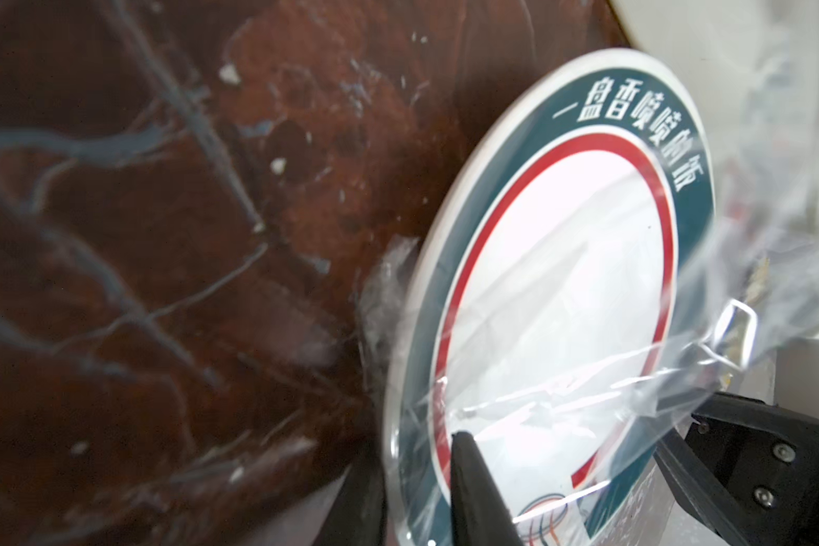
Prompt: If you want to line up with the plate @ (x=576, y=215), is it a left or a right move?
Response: Right, that's it.

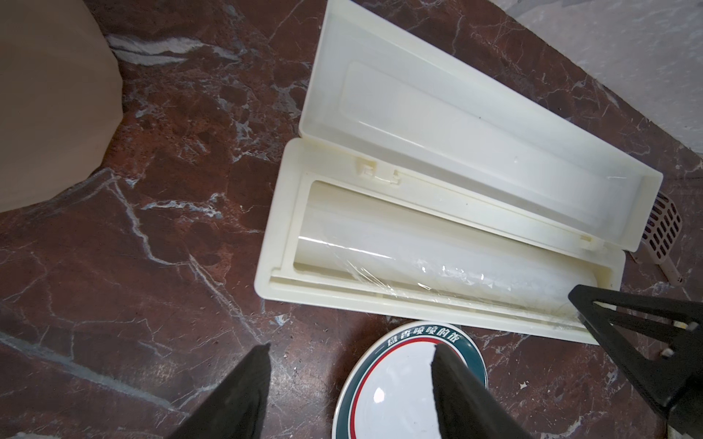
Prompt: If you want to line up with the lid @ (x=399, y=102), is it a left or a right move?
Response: Right, that's it.

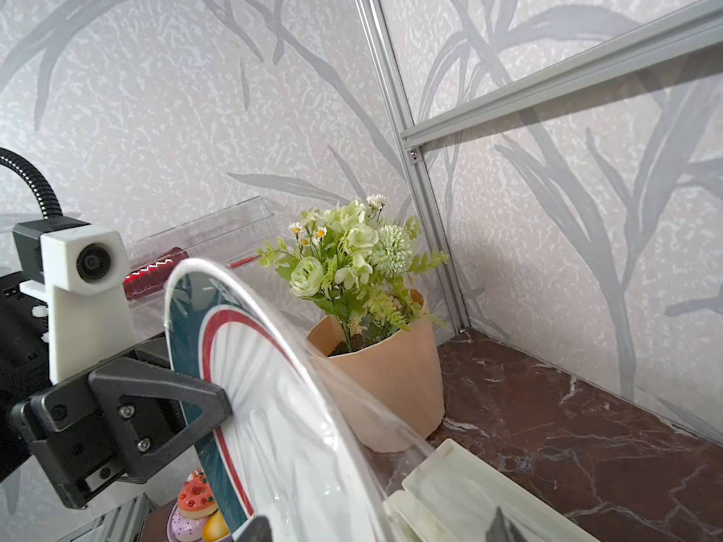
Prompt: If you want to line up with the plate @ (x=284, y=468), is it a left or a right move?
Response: Left, that's it.

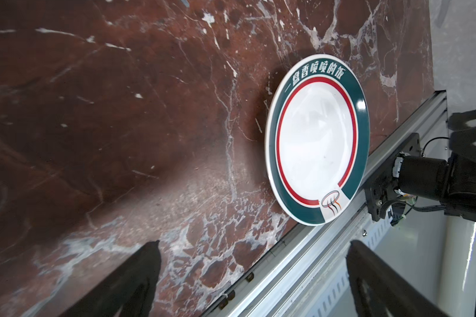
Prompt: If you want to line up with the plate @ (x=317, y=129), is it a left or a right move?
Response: Right, that's it.

